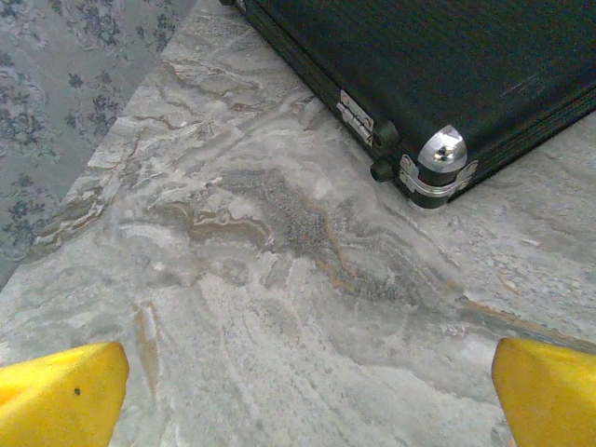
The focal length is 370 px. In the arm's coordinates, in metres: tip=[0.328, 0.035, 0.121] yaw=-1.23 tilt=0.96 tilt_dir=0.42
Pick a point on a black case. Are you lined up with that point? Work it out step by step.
Black case: pixel (448, 88)
Spot straight below the gripper: (329, 393)
Offset right in the picture ~ 0.064 m
Offset up in the picture ~ 0.128 m
Picture right, in the arm's axes = (cos(yaw), sin(yaw)) = (cos(-1.23), sin(-1.23)) = (0.334, -0.942)
Picture up, in the arm's axes = (-sin(yaw), cos(yaw)) = (0.942, 0.334)
Move = offset right * picture right + offset up * picture up = 0.064 * (0.334, -0.942) + 0.128 * (0.942, 0.334) = (0.142, -0.018) m
New position = tip + move = (0.328, 0.035) + (0.142, -0.018) = (0.470, 0.017) m
Distance to move = sqrt(0.142**2 + (-0.018)**2) = 0.143 m
Lined up (within 0.02 m)? 0.143 >= 0.02, so no
